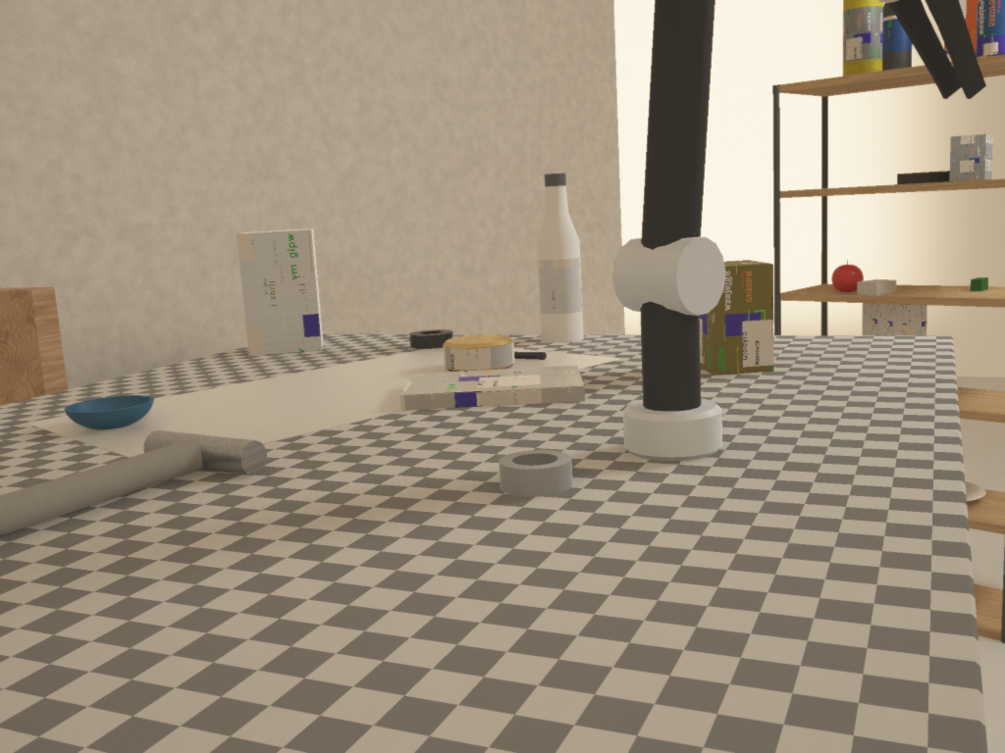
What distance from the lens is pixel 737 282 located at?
1.04m

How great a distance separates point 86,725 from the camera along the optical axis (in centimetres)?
38.9

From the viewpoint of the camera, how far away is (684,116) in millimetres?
704

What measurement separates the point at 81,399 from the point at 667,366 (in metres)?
0.72

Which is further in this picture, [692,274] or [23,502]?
[692,274]

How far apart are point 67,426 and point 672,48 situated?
0.68 m

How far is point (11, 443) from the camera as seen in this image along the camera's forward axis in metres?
0.91

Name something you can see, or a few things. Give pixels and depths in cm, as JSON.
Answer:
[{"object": "box", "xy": [280, 291], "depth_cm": 139.3}, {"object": "bottle", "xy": [558, 268], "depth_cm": 134.7}]

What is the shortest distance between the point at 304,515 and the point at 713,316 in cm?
55.7

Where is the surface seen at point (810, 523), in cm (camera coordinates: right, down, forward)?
(18.1, 8.6, 57.7)

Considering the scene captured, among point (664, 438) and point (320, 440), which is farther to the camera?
point (320, 440)

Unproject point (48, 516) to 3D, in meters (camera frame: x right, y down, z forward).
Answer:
(-0.302, 0.093, 0.654)

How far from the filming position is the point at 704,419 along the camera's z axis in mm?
722

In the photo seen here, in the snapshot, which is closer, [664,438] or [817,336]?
[664,438]

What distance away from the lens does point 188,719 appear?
1.277 feet

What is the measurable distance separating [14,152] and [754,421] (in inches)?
141.21

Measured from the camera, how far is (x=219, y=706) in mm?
398

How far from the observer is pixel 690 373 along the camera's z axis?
2.396 ft
